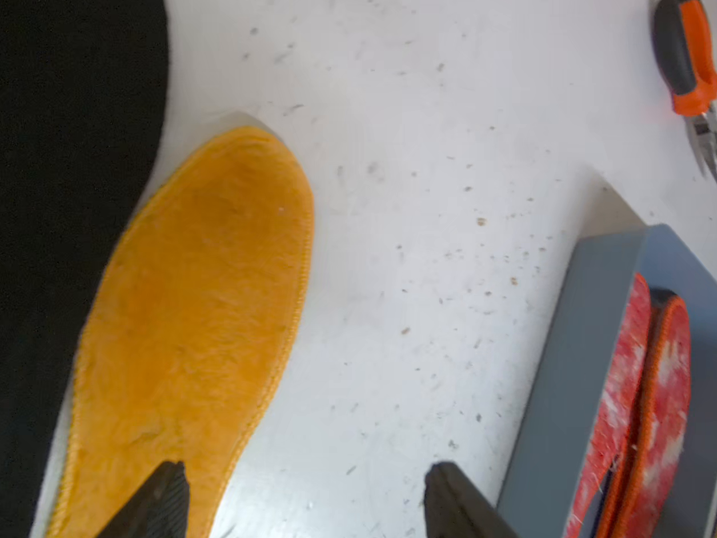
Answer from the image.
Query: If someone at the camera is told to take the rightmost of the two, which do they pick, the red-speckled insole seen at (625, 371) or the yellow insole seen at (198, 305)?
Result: the red-speckled insole
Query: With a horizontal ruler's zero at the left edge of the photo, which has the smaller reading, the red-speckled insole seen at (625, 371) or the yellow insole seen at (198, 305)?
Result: the yellow insole
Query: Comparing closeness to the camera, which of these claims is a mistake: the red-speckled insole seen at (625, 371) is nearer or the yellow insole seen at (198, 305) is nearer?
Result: the red-speckled insole is nearer
